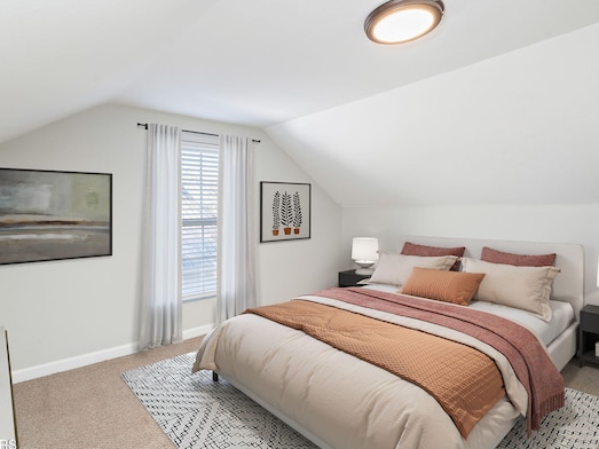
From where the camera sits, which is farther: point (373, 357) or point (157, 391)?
point (157, 391)

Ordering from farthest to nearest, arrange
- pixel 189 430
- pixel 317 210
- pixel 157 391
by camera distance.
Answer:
pixel 317 210 > pixel 157 391 > pixel 189 430

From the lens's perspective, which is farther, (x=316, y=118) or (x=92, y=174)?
(x=316, y=118)

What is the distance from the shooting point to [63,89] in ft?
6.30

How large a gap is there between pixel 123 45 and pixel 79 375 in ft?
8.56

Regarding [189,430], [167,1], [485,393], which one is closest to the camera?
[167,1]

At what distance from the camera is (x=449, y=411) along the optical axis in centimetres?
171

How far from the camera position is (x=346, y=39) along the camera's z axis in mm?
2175

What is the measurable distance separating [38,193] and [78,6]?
2.28 m

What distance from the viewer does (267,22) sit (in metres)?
1.97

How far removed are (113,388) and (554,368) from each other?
304 centimetres

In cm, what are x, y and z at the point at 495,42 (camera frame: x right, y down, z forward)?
(116, -108, 228)

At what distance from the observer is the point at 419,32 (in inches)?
80.2

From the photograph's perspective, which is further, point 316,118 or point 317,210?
point 317,210

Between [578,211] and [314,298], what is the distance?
96.2 inches

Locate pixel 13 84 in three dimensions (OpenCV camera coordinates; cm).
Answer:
(-119, -58, 148)

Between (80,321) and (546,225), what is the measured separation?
4259mm

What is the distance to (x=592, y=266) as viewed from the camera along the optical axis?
3.35m

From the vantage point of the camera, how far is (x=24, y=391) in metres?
2.67

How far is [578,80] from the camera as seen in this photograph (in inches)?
96.5

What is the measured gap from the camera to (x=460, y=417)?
172 cm

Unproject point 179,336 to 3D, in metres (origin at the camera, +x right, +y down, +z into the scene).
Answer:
(-1.20, 1.11, 3.65)

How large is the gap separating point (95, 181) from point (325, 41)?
224 centimetres
